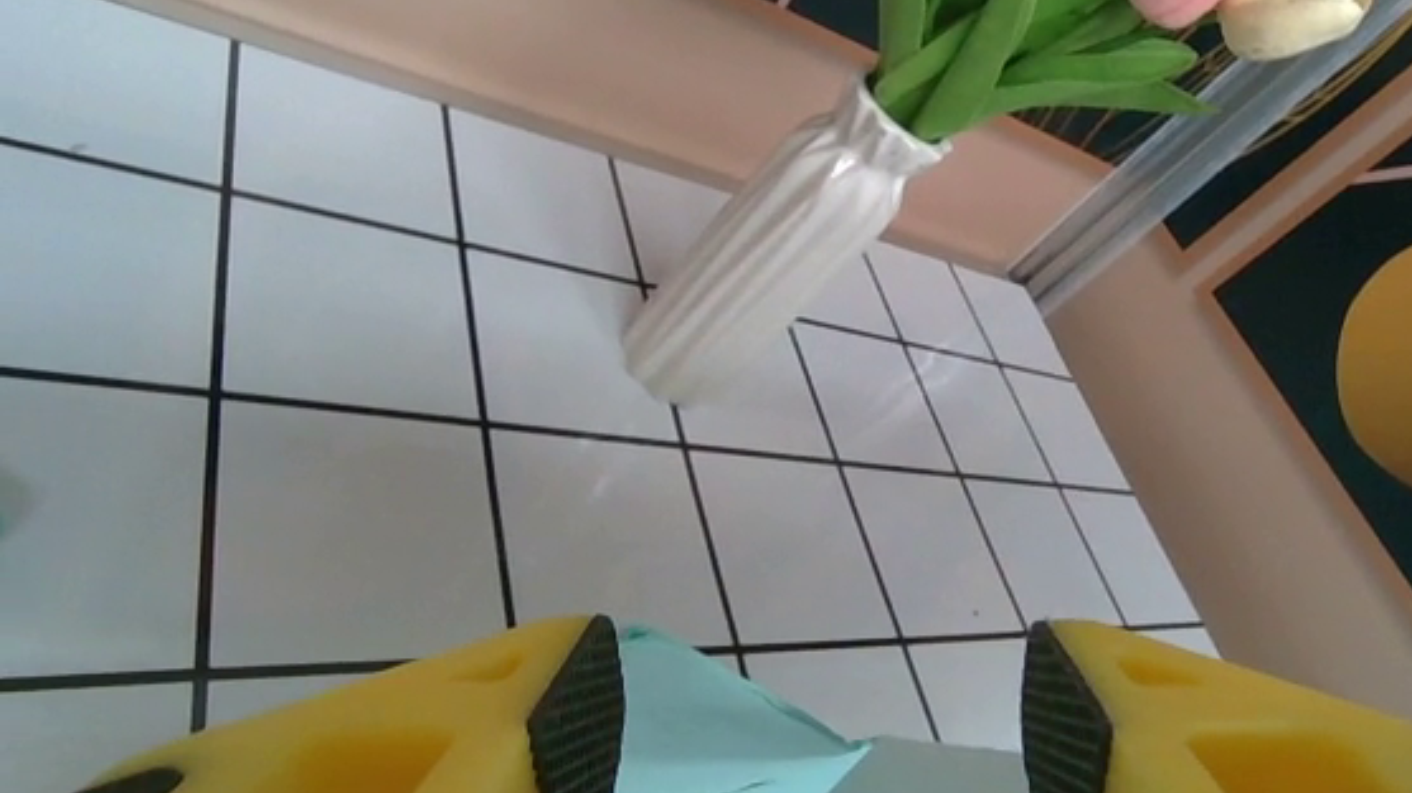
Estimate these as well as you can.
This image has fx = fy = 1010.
breadth of the vase at (825, 193):
5.4 cm
the vase at (825, 193) depth:
40.7 cm
